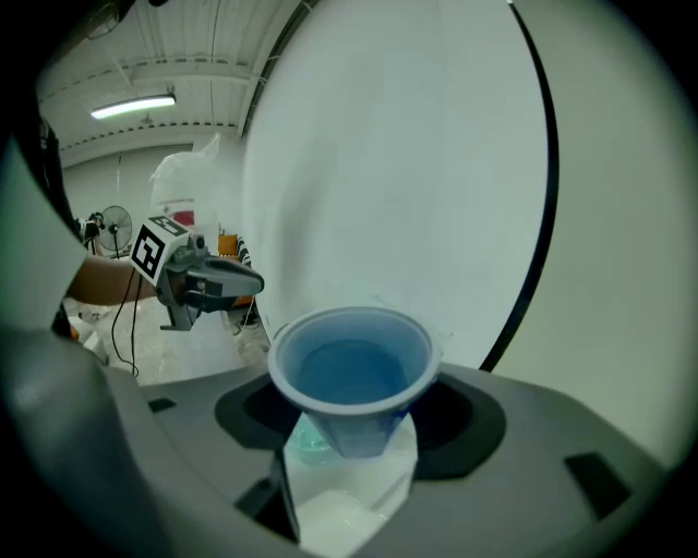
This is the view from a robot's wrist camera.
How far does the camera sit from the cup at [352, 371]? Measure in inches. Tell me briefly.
About 4.0 inches.
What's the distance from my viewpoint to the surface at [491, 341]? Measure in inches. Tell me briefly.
About 4.5 inches from the camera.
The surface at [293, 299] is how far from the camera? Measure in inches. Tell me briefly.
That's 20.0 inches.
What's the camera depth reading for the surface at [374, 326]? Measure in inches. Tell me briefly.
3.7 inches.
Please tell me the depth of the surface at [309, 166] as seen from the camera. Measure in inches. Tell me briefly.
Looks like 13.1 inches.
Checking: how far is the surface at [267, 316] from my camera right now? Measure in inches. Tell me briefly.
41.3 inches, roughly.
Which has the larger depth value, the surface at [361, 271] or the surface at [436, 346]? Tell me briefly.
The surface at [361, 271], it's more distant.
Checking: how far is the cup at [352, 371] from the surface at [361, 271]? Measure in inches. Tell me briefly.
Close to 6.2 inches.
